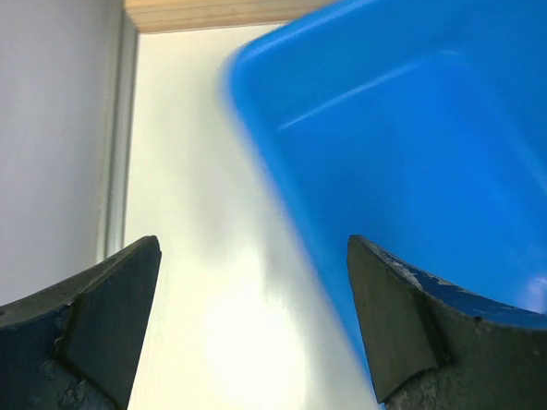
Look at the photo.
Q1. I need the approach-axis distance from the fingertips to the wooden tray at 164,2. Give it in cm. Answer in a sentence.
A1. Along where the gripper points, the separation between its tips and the wooden tray at 164,2 is 36.5 centimetres.

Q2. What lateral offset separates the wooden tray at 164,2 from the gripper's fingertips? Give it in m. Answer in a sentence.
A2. Taken left-right from the claw, the wooden tray at 164,2 is located 0.104 metres left.

